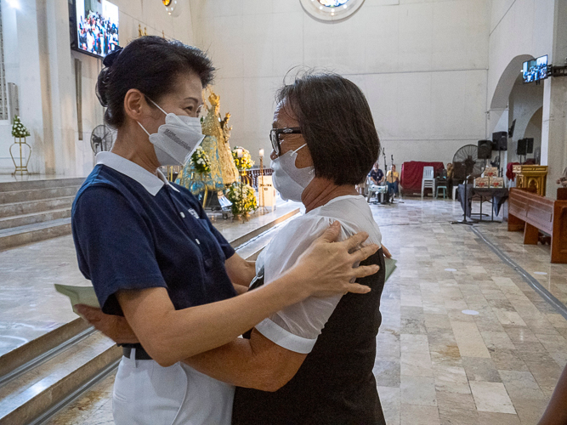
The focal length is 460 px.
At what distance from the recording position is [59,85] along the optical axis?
1038 centimetres

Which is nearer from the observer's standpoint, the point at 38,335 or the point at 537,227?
the point at 38,335

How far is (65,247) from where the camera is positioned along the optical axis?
5406mm

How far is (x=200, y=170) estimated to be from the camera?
25.7 ft

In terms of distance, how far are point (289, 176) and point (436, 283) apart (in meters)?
4.39

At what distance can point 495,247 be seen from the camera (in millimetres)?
6926

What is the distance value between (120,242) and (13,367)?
6.83ft

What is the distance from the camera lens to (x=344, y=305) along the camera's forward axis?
0.95m

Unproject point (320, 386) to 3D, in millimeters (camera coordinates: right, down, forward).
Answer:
(78, 370, 986)

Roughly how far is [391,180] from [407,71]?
4.47m

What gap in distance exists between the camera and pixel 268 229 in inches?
312

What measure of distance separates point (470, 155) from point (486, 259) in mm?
9632

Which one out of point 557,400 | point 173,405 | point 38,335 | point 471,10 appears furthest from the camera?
point 471,10

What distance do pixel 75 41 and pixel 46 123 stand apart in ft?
6.79

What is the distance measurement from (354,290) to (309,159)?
34 cm

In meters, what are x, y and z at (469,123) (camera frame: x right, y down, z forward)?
(6.32, -3.02, 15.71)

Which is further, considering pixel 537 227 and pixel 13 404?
pixel 537 227

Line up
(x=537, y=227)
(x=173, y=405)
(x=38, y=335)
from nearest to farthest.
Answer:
(x=173, y=405)
(x=38, y=335)
(x=537, y=227)

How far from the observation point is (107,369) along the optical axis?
9.33 feet

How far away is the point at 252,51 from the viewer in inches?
673

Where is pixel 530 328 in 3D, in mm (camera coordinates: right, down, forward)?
(1981, 932, 3717)

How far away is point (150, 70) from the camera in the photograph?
3.57 feet
